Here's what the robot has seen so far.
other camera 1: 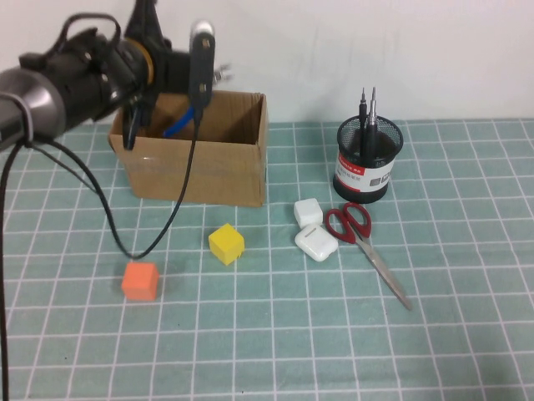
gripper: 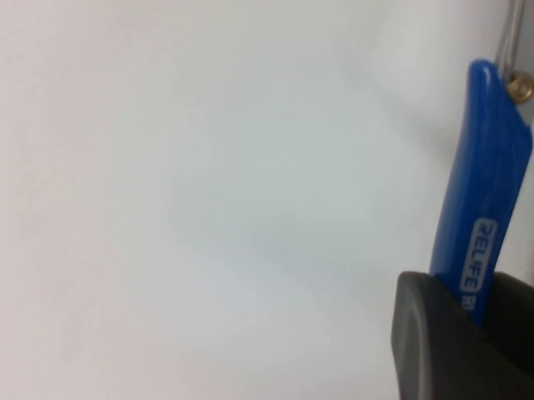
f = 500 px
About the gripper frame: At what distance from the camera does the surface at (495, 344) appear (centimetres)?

10.4

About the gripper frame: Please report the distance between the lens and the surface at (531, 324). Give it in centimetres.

9.3

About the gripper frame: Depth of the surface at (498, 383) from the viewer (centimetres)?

6.7

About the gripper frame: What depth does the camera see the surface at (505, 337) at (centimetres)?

10.1

